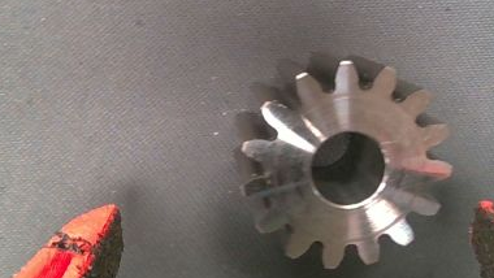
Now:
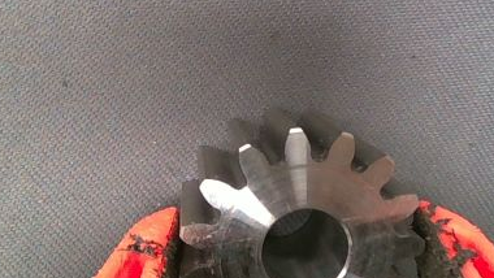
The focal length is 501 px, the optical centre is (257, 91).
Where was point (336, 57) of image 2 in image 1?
[378, 7]
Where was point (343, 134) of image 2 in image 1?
[386, 68]
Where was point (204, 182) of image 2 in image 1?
[264, 105]
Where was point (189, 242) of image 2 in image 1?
[250, 156]
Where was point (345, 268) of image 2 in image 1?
[381, 185]
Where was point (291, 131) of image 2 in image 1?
[342, 63]
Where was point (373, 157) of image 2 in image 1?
[411, 90]
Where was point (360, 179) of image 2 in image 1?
[398, 109]
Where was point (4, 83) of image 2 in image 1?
[86, 20]
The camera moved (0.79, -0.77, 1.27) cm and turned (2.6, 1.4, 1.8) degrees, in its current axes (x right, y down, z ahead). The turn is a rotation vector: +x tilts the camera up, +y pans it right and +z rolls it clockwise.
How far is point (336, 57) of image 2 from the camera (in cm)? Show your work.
Same point in image 1: (378, 7)
Lens distortion: small
With the camera's turn undone = (378, 7) rotated by (-2.6, -1.4, -1.8) degrees = (362, 27)
Shift in y = 27 - 57 = -30 px
Pixels from centre = 27 - 91 = -64 px
Depth = (focal length × move down - pixels from centre × move ahead) / shift = (501 × (-0.77) - (-64) × 1.27) / (-30) = (-385.77 - (-81.28)) / (-30) = -304.49 / (-30) = 10.1 cm
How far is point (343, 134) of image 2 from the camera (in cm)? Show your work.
Same point in image 1: (386, 68)
Lens distortion: small
With the camera's turn undone = (386, 68) rotated by (-2.6, -1.4, -1.8) degrees = (372, 87)
Shift in y = 87 - 134 = -47 px
Pixels from centre = 87 - 91 = -4 px
Depth = (focal length × move down - pixels from centre × move ahead) / shift = (501 × (-0.77) - (-4) × 1.27) / (-47) = (-385.77 - (-5.08)) / (-47) = -380.69 / (-47) = 8.1 cm
